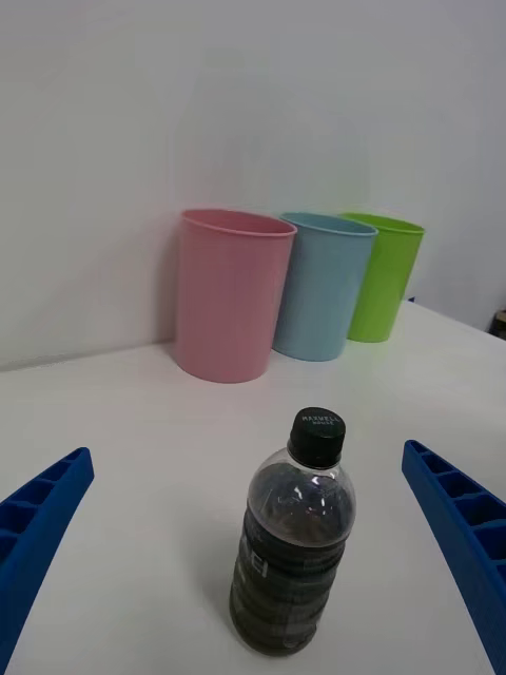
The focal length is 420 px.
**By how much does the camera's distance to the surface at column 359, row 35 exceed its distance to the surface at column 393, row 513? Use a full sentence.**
Compared with the surface at column 393, row 513, the surface at column 359, row 35 is farther from the lens by 0.244 m.

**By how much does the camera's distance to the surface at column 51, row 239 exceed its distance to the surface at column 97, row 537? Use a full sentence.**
Compared with the surface at column 97, row 537, the surface at column 51, row 239 is farther from the lens by 0.178 m.

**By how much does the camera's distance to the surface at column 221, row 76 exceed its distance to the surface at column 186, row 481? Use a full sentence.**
Compared with the surface at column 186, row 481, the surface at column 221, row 76 is farther from the lens by 0.144 m.

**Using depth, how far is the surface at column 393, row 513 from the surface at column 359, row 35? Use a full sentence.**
The real-world distance between the surface at column 393, row 513 and the surface at column 359, row 35 is approximately 0.718 m.

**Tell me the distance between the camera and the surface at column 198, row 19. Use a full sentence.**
The z-distance from the camera to the surface at column 198, row 19 is 0.525 m.

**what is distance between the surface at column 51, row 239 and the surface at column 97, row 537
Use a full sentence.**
Going straight from the surface at column 51, row 239 to the surface at column 97, row 537 covers 0.372 m.

